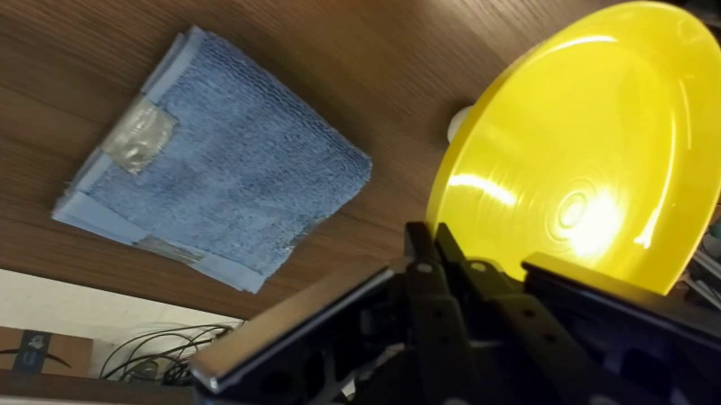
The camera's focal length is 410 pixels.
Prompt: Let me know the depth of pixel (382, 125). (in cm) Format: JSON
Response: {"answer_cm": 32.9}

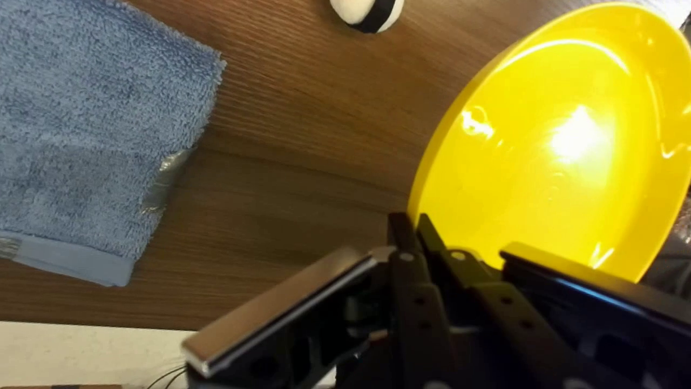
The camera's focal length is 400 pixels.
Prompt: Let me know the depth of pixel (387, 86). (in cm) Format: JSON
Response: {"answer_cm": 27.4}

